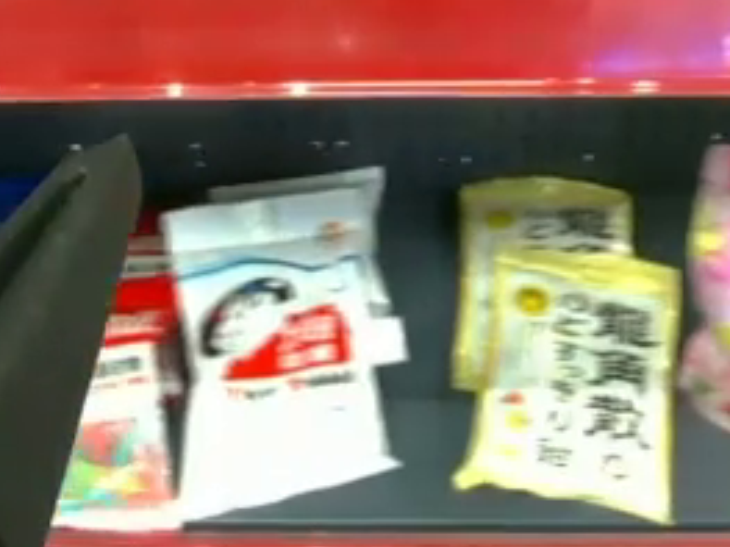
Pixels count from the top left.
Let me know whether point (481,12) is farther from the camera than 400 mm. No.
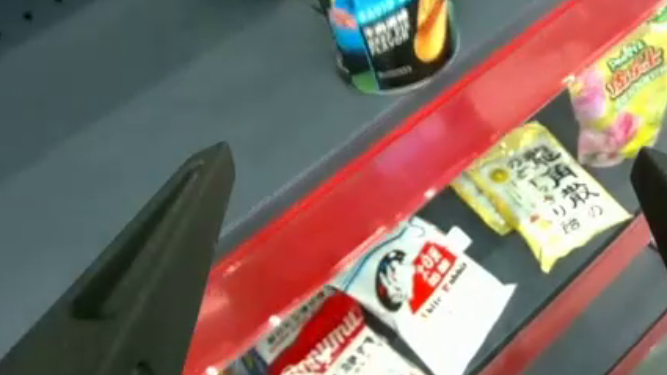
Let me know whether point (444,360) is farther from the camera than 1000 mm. No.
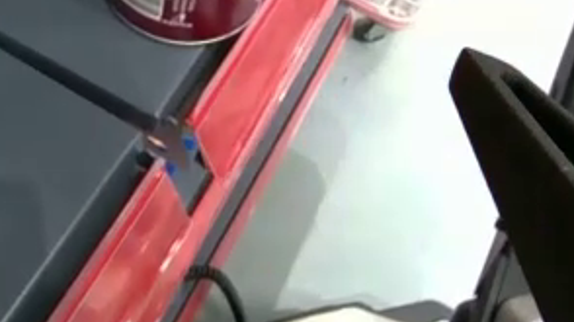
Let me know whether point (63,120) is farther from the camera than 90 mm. Yes.
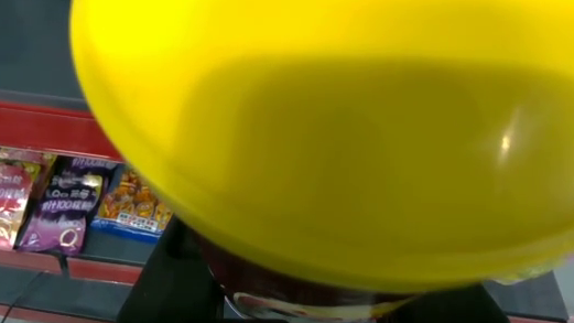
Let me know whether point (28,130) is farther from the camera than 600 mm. No.
